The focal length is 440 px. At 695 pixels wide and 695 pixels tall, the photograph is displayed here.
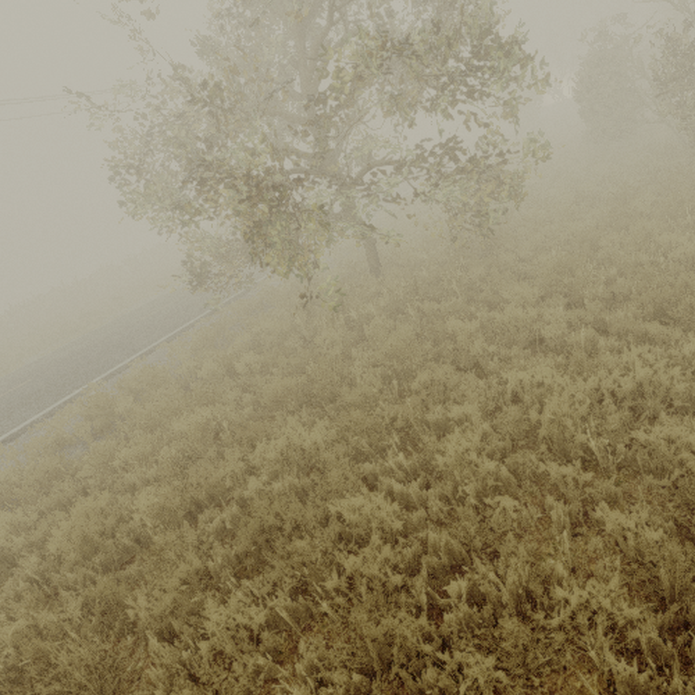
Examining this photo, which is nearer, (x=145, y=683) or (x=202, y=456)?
(x=145, y=683)

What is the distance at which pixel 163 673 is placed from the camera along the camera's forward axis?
3.84m

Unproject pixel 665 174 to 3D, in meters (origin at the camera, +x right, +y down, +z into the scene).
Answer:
(8.84, -4.80, 11.92)

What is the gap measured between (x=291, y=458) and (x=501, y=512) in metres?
2.77

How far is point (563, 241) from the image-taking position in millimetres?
10136

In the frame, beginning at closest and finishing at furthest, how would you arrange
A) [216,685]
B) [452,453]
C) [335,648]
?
[216,685]
[335,648]
[452,453]

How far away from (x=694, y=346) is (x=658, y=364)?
86cm

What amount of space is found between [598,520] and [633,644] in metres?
1.10

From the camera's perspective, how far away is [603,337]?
6196 mm

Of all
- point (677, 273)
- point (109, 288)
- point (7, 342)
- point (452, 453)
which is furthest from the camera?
point (109, 288)

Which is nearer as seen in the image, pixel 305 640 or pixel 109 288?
pixel 305 640

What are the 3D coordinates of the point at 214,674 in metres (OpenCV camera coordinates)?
(-1.04, 2.60, 3.59)

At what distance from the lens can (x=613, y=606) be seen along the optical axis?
2833 mm

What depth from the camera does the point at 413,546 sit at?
408cm

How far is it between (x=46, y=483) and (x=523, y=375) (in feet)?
25.4

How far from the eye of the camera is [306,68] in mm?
10621

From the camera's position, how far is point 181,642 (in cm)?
415

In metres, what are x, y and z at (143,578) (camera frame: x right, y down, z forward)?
(-2.37, 2.71, 5.34)

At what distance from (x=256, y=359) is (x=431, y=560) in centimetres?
612

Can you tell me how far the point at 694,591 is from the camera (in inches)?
118

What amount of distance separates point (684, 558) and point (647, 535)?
34 cm

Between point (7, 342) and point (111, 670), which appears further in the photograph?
point (7, 342)

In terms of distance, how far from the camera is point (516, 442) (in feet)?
17.0
